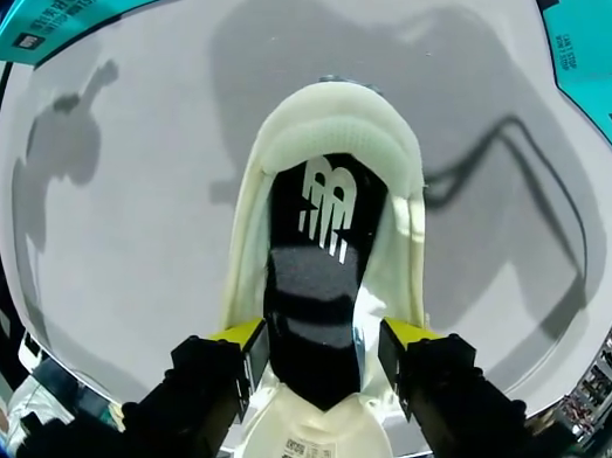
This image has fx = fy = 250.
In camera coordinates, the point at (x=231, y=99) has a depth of 16.3 cm.
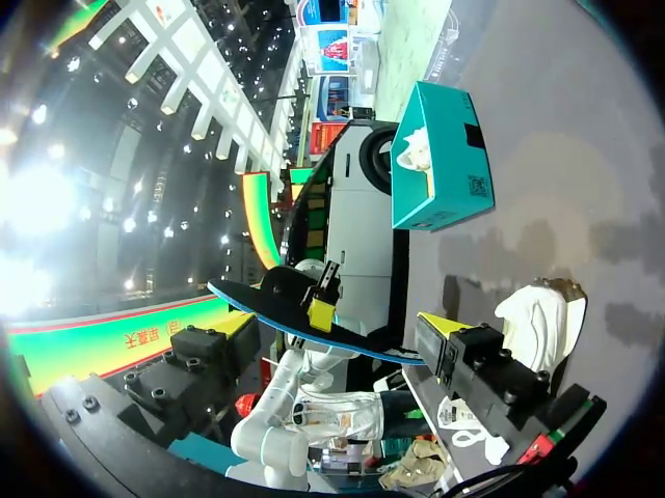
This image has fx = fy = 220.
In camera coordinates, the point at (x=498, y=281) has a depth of 32.8 cm.
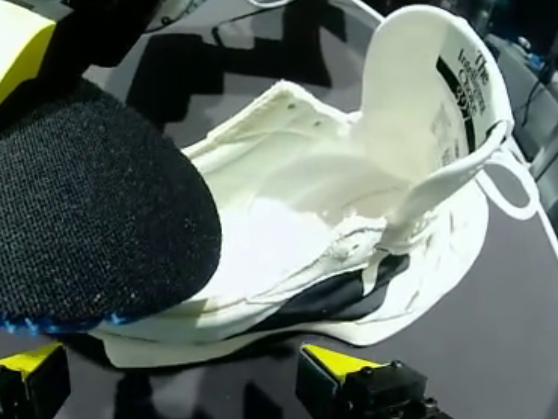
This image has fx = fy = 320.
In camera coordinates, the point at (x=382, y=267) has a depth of 15.3 cm.
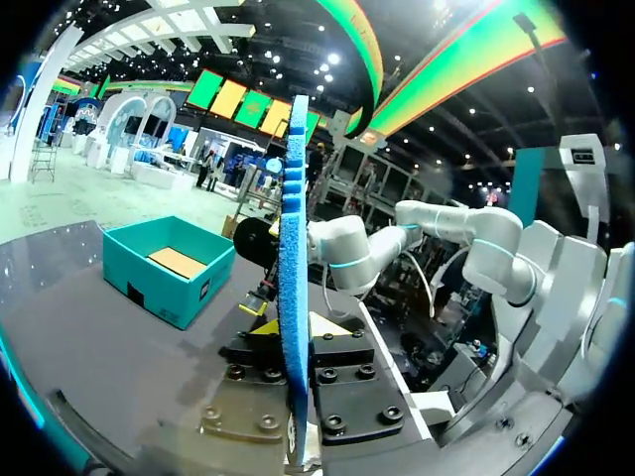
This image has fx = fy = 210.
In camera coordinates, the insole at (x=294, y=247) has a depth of 5.8 cm.
